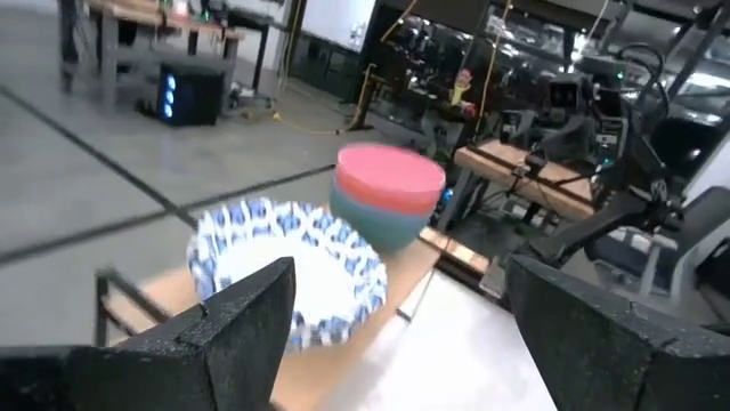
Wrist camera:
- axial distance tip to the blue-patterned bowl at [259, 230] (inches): 11.2
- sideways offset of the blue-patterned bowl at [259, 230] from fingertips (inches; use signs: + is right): -5.2
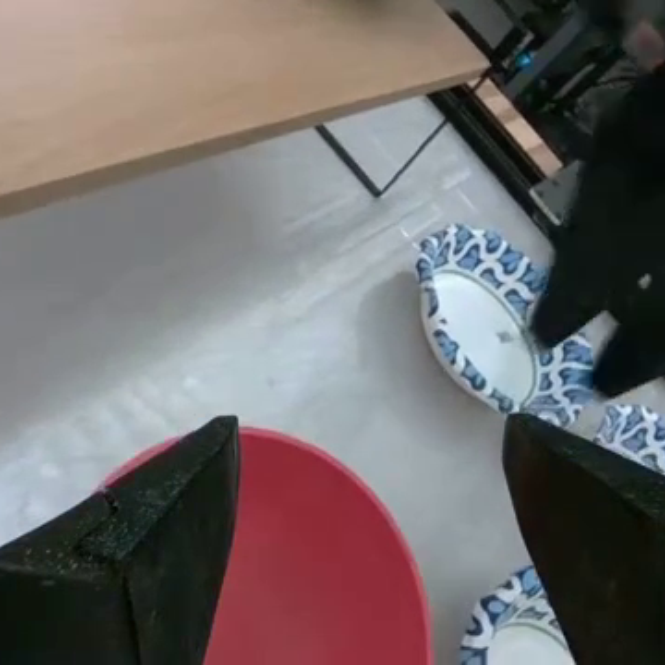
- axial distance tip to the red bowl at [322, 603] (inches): 4.6
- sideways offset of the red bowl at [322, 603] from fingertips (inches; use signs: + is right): -0.3
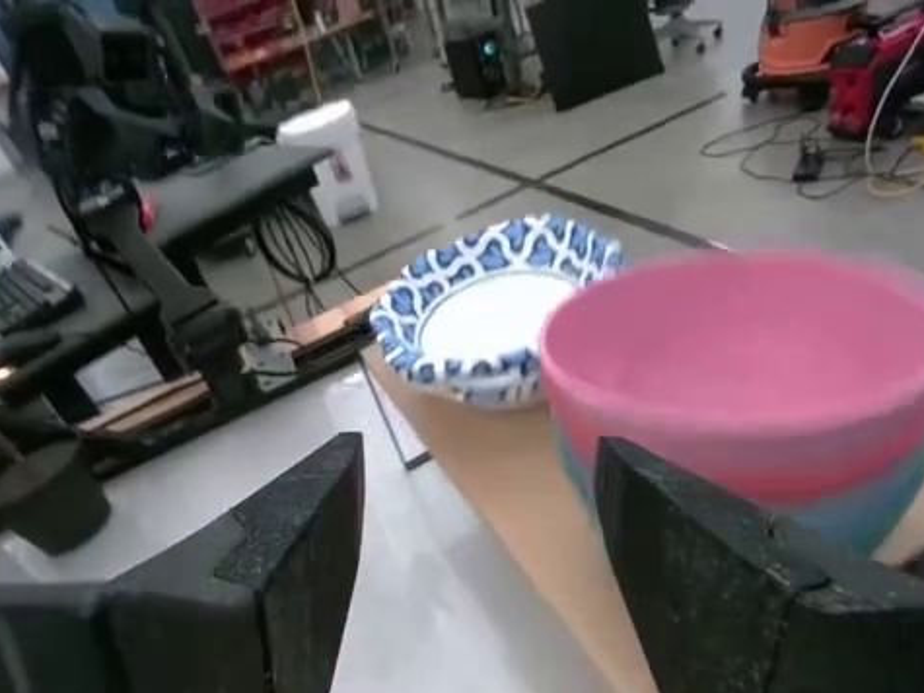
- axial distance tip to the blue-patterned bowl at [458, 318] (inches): 15.2
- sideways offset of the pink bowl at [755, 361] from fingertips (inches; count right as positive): 6.0
